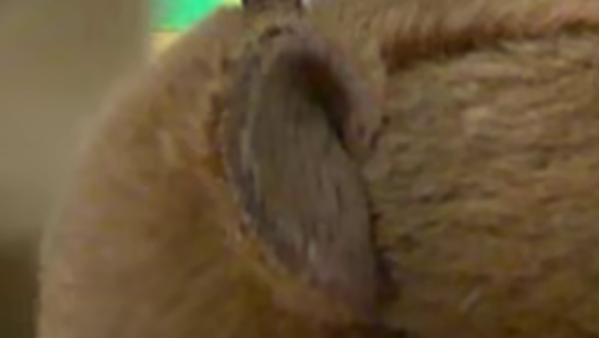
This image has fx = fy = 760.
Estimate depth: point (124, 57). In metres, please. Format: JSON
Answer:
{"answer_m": 0.34}
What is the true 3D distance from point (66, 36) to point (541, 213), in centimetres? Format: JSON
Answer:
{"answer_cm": 31}
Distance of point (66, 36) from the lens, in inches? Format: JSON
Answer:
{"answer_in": 14}
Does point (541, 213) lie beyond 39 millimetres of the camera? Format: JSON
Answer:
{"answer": true}
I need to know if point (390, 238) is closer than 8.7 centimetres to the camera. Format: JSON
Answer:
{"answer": true}
